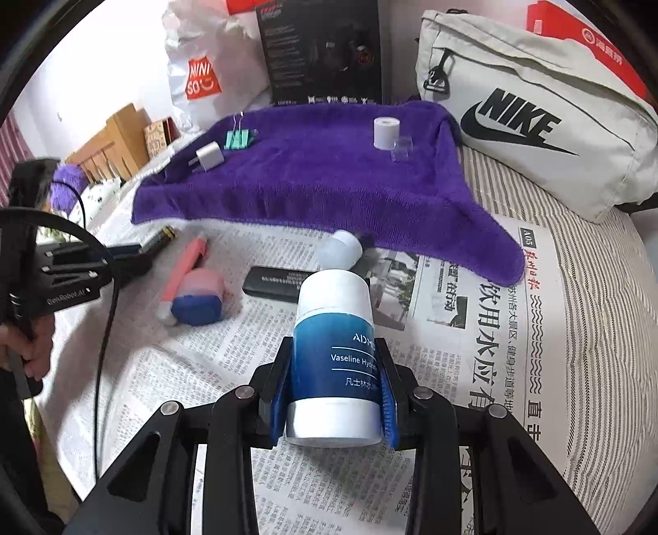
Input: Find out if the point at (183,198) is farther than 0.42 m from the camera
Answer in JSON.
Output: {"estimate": false}
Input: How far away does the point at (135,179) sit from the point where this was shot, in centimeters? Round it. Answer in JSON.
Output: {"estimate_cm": 34}
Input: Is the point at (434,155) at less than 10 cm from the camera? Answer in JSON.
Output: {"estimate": false}
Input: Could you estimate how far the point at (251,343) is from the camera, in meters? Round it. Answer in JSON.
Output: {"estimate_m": 0.14}
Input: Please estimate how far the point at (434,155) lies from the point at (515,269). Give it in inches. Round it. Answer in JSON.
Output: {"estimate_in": 6}
